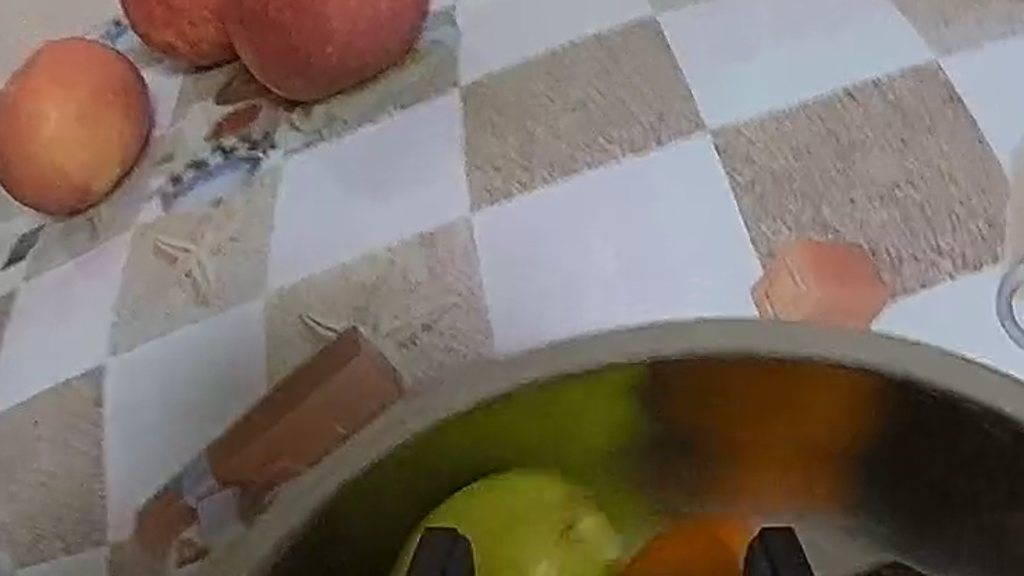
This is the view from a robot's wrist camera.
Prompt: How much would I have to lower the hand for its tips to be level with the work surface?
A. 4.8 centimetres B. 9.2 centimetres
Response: A

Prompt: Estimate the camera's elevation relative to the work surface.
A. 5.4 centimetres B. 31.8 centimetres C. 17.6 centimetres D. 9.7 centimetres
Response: C

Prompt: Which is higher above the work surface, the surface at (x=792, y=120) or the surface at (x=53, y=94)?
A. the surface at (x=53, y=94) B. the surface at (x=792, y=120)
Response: A

